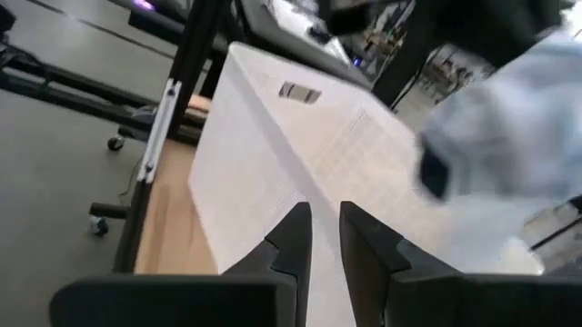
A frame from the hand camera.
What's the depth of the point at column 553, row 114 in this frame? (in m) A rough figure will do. 0.15
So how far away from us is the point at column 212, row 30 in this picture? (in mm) 398
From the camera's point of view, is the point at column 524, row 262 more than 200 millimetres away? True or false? True
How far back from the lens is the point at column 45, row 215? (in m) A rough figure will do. 1.10
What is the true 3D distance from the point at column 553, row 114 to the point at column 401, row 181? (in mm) 321
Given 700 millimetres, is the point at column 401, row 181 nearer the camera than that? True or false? True
